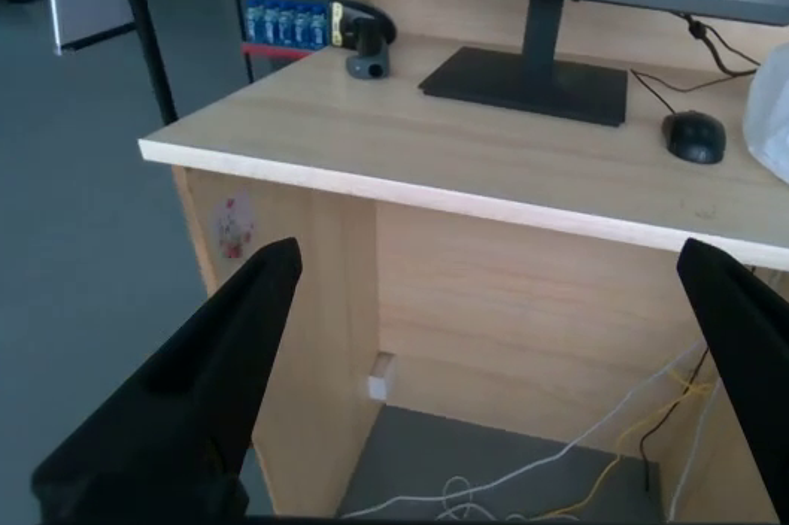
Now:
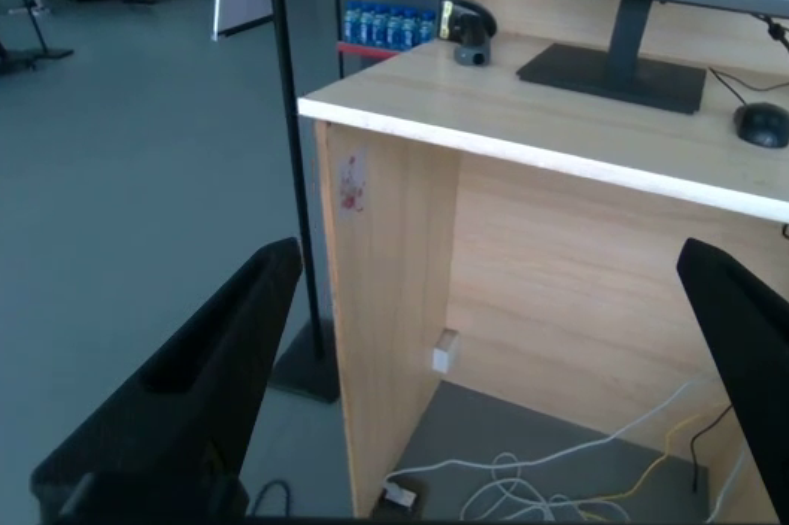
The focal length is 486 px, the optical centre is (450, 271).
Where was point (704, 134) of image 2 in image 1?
[633, 152]
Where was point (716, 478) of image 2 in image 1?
[668, 473]
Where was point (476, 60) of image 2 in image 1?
[373, 72]
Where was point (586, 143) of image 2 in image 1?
[502, 177]
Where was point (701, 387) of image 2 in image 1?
[647, 388]
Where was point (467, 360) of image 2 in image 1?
[406, 381]
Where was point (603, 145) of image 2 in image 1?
[521, 177]
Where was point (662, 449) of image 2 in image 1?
[614, 451]
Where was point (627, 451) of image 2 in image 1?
[581, 458]
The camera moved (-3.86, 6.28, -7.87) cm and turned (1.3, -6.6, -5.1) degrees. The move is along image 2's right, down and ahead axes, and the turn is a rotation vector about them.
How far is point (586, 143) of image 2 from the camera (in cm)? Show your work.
Match in image 1: (502, 177)
Lens distortion: small
Corrected for the turn = (502, 177) rotated by (-1.3, 6.6, 5.1) degrees = (567, 194)
Shift in y = 194 − 143 = 51 px
Pixels from centre = 194 − 271 = -77 px
Depth = (focal length × move down − pixels from centre × move ahead) / shift = (486 × 6.28 − (-77) × (-7.87)) / 51 = (3052.08 − 605.99) / 51 = 2446.09 / 51 = 48.0 cm
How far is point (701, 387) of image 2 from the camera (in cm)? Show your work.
Match in image 1: (647, 388)
Lens distortion: small
Corrected for the turn = (647, 388) rotated by (-1.3, 6.6, 5.1) degrees = (704, 427)
Shift in y = 427 − 387 = 40 px
Pixels from centre = 427 − 271 = 156 px
Depth = (focal length × move down − pixels from centre × move ahead) / shift = (486 × 6.28 − 156 × (-7.87)) / 40 = (3052.08 − (-1227.72)) / 40 = 4279.8 / 40 = 107.0 cm
